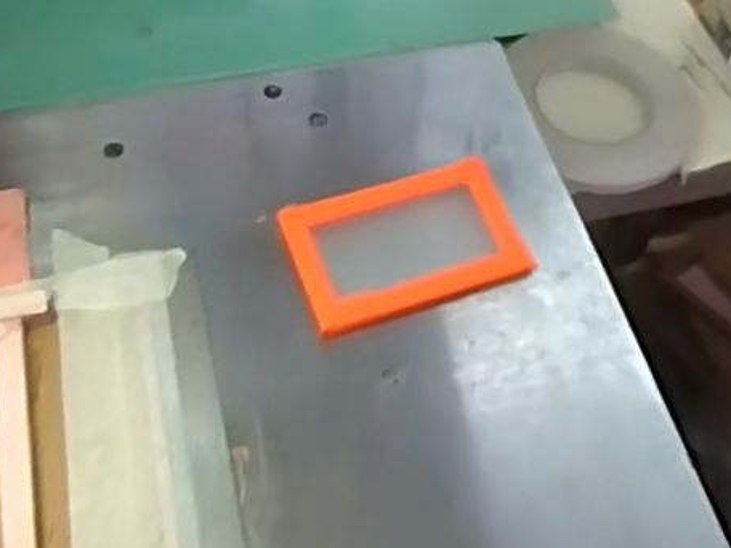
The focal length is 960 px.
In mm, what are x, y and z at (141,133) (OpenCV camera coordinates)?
(-114, -72, 482)

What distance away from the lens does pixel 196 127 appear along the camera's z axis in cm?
49.0

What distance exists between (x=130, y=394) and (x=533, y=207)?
20.7 centimetres

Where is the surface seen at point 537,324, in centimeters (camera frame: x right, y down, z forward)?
(7.7, 2.1, 43.4)

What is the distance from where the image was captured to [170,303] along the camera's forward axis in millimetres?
422

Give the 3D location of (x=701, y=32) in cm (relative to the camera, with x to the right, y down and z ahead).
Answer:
(24.5, -17.7, 68.8)

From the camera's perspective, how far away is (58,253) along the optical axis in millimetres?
432

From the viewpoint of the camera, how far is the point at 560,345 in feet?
1.407

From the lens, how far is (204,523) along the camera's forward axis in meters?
0.379

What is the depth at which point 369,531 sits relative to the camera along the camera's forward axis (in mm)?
385

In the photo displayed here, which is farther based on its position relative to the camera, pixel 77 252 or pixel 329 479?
pixel 77 252

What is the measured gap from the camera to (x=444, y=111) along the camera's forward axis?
497 mm

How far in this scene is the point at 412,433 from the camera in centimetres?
40.5

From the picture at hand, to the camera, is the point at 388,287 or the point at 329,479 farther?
the point at 388,287

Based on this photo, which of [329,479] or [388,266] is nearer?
[329,479]

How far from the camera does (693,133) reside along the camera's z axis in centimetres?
63.1

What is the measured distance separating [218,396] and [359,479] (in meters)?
0.067

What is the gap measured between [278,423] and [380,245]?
3.69 inches

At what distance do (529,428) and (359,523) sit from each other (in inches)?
3.16

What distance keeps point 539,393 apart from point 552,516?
0.053m

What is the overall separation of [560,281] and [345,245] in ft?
0.330
